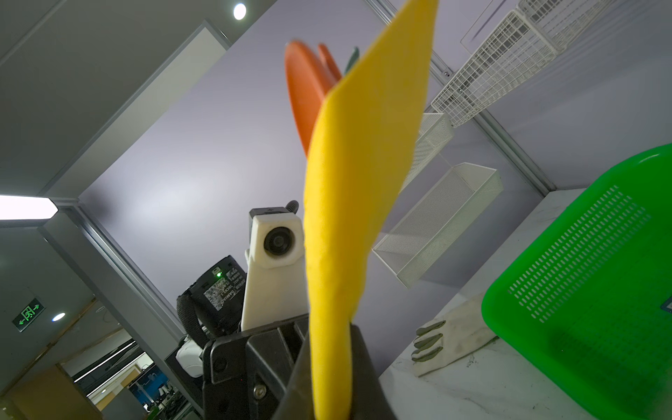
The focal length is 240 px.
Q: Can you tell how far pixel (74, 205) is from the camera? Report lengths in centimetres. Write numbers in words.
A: sixty-seven centimetres
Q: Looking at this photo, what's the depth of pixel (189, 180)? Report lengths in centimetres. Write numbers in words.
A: sixty-nine centimetres
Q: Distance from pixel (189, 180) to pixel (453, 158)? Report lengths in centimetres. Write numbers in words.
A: seventy-seven centimetres
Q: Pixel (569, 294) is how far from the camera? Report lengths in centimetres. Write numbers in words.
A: thirty-eight centimetres
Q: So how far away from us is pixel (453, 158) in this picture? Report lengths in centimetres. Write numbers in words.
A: sixty-nine centimetres
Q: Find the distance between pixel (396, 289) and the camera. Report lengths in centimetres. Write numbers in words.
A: sixty-eight centimetres
